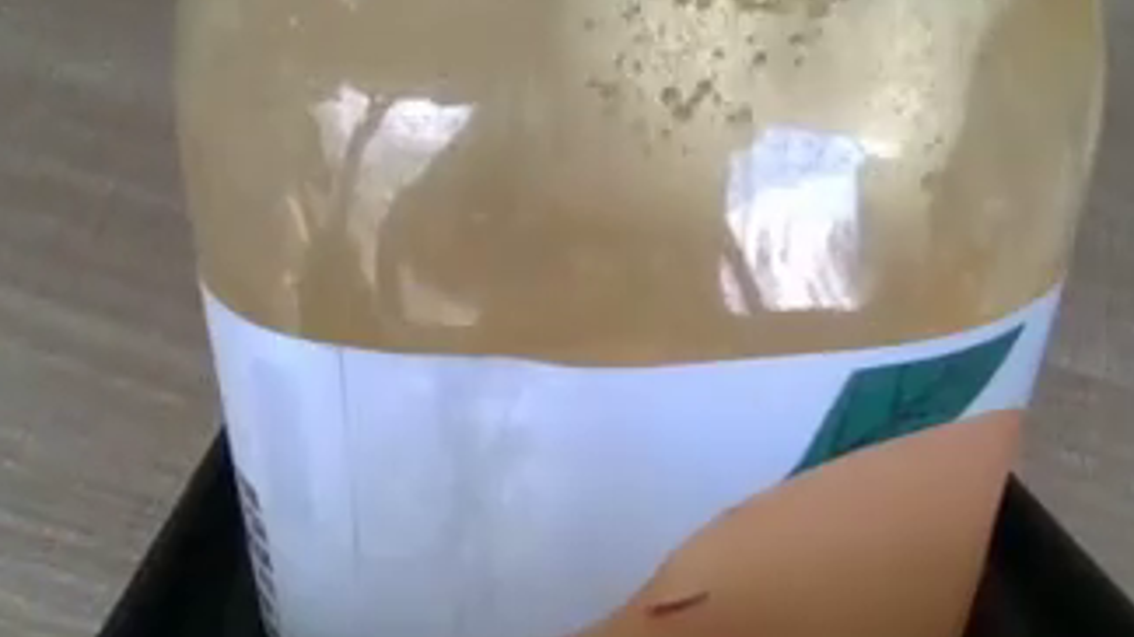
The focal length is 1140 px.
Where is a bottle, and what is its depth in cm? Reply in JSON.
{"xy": [638, 110], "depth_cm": 6.3}
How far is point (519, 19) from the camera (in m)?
0.064
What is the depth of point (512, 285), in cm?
6.6
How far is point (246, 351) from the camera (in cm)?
7.4
